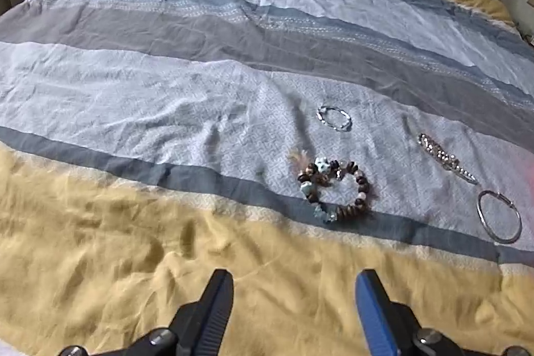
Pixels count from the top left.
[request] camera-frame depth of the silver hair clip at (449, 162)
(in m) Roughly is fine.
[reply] 0.34
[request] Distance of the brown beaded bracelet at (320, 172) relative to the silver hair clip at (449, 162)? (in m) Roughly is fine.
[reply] 0.17
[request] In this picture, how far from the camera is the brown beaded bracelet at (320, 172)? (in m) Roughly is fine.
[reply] 0.29
